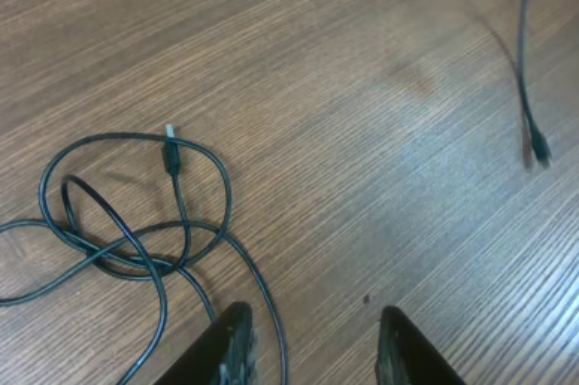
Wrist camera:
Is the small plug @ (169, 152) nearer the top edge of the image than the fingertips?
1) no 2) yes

2) yes

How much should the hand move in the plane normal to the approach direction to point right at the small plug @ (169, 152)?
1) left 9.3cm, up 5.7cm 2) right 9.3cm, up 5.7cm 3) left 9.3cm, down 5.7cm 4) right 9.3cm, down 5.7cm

3) left 9.3cm, down 5.7cm

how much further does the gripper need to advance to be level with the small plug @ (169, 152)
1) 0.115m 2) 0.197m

2) 0.197m

